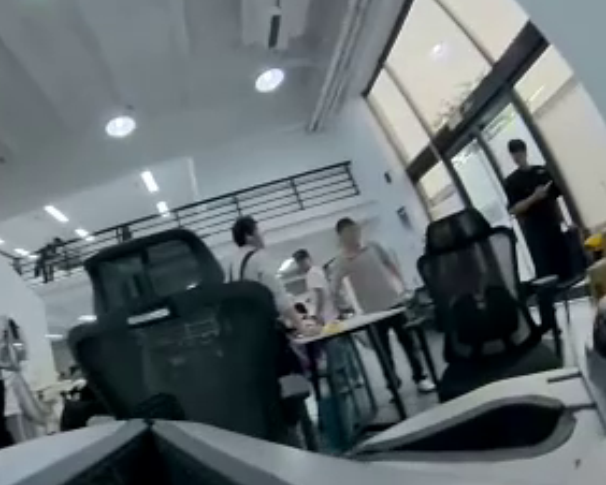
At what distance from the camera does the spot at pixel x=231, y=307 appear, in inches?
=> 26.7
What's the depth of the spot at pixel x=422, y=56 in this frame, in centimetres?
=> 510.4
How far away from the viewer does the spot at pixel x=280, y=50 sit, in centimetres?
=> 550.4
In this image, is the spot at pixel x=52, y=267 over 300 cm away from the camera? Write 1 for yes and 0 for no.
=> 1
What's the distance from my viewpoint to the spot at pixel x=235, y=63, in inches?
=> 217.9
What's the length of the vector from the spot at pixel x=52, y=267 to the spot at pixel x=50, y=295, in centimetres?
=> 62.4
